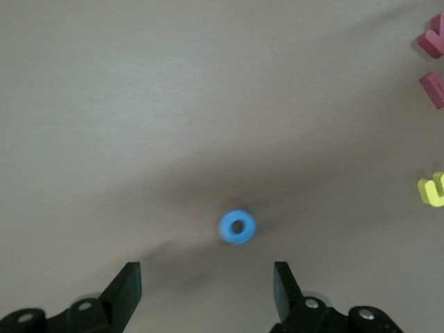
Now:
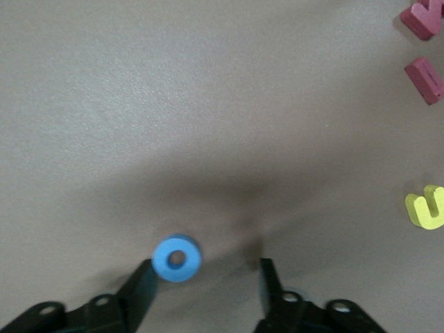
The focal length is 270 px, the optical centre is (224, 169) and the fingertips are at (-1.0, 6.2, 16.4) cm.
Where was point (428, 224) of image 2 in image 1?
[436, 202]
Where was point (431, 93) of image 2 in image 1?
[440, 100]
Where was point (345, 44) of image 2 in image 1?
[373, 62]
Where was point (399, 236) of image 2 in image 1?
[412, 213]
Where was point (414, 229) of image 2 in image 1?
[424, 207]
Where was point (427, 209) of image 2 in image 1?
[435, 190]
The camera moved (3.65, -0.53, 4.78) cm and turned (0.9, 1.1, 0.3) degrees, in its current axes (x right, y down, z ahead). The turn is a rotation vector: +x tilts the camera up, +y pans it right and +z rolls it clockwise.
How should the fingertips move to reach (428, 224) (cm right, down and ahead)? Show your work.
Match in image 1: (436, 202)
Lens distortion: small
Without the rotation = (436, 202) rotated by (-0.9, -1.1, -0.3) degrees = (428, 205)
Shift in y = 205 - 224 = -19 px
Pixels from centre = 205 - 169 = 36 px
Depth = (focal length * move down - pixels from centre * move ahead) / shift = (270 * (-0.53) - 36 * 4.78) / (-19) = (-143.1 - 172.08) / (-19) = -315.18 / (-19) = 16.6 cm
Right of the camera: about 12.7 cm
Down from the camera: about 3.4 cm
Offset = (right, down, depth) - fingertips = (12.7, 3.4, 16.6) - (-1.0, 6.2, 16.4) = (13.7, -2.8, 0.2) cm
Would the fingertips close on that exact spot? no
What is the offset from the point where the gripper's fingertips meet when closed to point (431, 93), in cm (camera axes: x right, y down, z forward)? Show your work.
Match in image 1: (440, 100)
Lens distortion: small
Without the rotation = (440, 100) rotated by (-0.9, -1.1, -0.3) degrees = (430, 104)
Shift in y = 104 - 93 = 11 px
Pixels from centre = 104 - 169 = -65 px
Depth = (focal length * move down - pixels from centre * move ahead) / shift = (270 * (-0.53) - (-65) * 4.78) / 11 = (-143.1 - (-310.7)) / 11 = 167.6 / 11 = 15.2 cm
Right of the camera: about 11.8 cm
Down from the camera: about -4.4 cm
Offset = (right, down, depth) - fingertips = (11.8, -4.4, 15.2) - (-1.0, 6.2, 16.4) = (12.8, -10.6, -1.2) cm
Would the fingertips close on that exact spot? no
